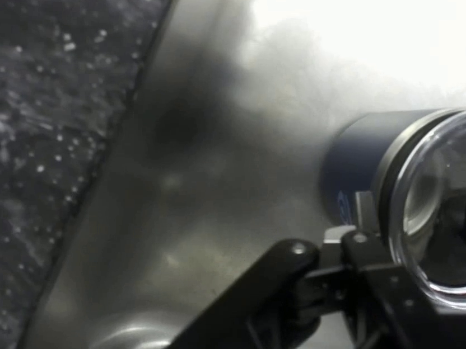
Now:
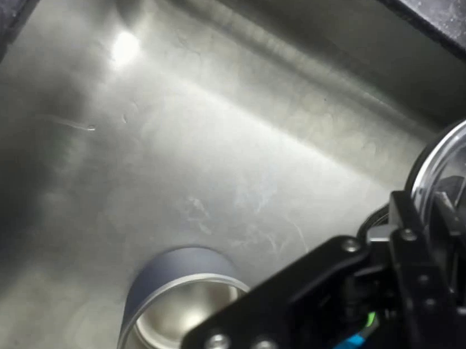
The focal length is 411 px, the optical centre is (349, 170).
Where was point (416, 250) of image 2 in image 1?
on the gripper
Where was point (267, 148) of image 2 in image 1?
out of view
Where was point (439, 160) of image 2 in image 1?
moved
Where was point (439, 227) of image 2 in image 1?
on the gripper
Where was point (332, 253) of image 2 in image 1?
on the gripper
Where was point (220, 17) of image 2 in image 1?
out of view
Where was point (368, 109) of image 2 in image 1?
out of view
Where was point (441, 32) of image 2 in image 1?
out of view
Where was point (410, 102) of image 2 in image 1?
out of view
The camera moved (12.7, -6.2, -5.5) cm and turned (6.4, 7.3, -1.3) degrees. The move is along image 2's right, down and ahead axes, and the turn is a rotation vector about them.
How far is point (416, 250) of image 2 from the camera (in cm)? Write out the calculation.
Same point in image 1: it moves with the camera, so can't triangulate
Estimated depth ≈ 11.8 cm
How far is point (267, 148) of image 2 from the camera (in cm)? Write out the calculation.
Same point in image 1: out of view, so can't triangulate
Estimated depth ≈ 34.7 cm
